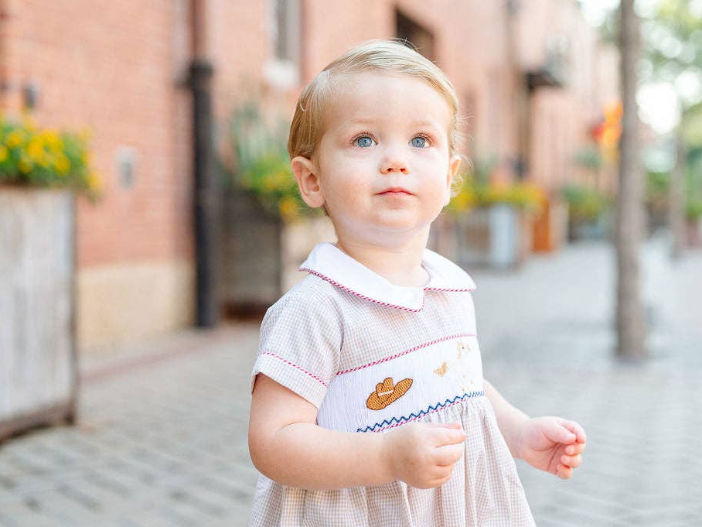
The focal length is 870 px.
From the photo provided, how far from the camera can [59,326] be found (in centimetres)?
445

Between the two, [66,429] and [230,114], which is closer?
[66,429]

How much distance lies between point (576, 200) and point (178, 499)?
2614cm

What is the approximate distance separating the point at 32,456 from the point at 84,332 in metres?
2.77

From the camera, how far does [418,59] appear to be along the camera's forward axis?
1506 millimetres

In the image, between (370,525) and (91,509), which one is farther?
(91,509)

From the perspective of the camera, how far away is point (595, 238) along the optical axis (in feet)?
104

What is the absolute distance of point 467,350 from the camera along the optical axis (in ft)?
5.24

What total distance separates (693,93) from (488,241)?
7177mm

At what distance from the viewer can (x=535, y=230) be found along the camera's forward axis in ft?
79.4

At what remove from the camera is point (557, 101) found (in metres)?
28.8

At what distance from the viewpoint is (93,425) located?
4.66 metres

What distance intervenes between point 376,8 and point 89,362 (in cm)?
807

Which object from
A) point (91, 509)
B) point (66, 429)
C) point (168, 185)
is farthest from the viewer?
point (168, 185)

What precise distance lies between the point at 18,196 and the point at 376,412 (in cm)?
325

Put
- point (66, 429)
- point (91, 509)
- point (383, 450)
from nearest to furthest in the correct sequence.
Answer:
point (383, 450)
point (91, 509)
point (66, 429)

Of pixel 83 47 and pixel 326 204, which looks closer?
pixel 326 204

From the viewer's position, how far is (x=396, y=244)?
1527 millimetres

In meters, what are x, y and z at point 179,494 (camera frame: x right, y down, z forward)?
(-0.70, 0.95, 3.56)

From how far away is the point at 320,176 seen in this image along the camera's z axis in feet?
5.01

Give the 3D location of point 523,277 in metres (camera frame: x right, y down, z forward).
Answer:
(3.03, 0.24, 15.27)

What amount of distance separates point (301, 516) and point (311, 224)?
7263mm

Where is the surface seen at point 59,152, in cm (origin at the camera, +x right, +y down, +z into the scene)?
(-145, -56, 433)
